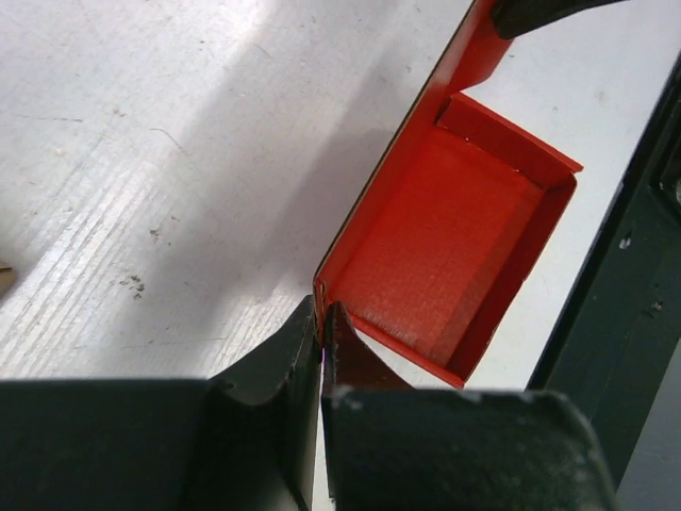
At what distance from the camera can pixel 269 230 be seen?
224 mm

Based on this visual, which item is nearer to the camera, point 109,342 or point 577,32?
point 109,342

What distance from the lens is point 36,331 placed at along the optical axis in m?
0.183

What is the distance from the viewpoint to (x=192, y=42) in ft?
0.671

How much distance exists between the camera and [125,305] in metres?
0.197

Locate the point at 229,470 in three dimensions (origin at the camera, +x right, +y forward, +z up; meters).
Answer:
(-0.011, 0.043, -0.022)

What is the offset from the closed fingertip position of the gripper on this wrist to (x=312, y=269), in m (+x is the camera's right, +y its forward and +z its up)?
(-0.010, 0.086, 0.012)

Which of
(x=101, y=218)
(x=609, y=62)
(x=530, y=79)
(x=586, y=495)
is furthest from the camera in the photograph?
(x=609, y=62)

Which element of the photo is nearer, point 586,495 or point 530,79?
point 586,495

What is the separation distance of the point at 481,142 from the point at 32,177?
22.6cm

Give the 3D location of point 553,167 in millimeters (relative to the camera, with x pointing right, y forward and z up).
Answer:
(121, 234, 52)

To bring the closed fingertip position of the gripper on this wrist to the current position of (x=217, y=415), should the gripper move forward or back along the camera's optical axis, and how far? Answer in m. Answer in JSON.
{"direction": "back", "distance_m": 0.111}

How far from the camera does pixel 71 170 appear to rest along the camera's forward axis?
186mm

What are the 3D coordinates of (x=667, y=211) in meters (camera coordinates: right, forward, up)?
(0.296, 0.371, 0.044)

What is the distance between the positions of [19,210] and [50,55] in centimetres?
6.9

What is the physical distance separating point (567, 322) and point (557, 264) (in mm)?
47

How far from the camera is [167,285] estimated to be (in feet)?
0.671

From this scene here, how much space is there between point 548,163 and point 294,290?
6.26 inches

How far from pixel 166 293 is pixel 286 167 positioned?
0.295 ft

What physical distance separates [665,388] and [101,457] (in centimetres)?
49.1

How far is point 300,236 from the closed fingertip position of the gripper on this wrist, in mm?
89

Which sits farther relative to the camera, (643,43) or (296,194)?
(643,43)

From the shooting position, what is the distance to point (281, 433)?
0.054 metres

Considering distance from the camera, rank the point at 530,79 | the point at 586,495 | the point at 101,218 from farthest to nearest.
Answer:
1. the point at 530,79
2. the point at 101,218
3. the point at 586,495

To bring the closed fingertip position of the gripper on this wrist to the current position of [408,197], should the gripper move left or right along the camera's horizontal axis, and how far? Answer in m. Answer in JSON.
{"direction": "right", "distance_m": 0.045}

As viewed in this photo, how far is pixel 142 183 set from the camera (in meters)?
0.198

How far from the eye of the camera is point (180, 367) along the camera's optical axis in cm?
20.9
